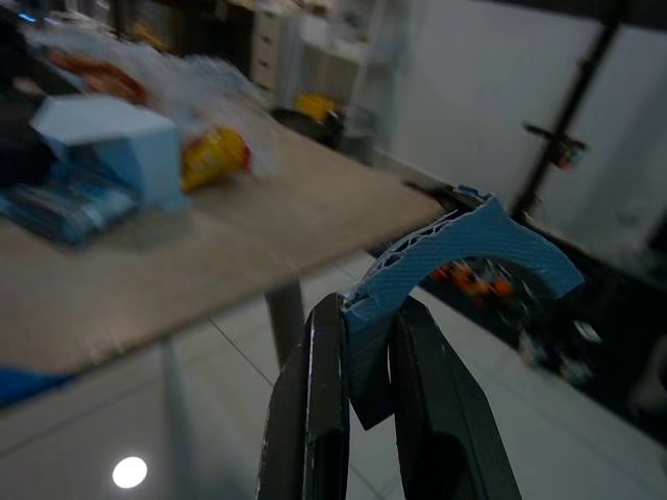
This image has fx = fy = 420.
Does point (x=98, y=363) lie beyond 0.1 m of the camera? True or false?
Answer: True
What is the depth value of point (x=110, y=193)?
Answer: ~0.349 m
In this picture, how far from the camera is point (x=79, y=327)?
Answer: ~0.261 m
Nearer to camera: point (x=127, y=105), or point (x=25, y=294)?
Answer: Point (x=25, y=294)
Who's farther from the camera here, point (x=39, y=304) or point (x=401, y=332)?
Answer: Point (x=39, y=304)
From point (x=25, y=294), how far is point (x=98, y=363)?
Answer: ~0.082 m
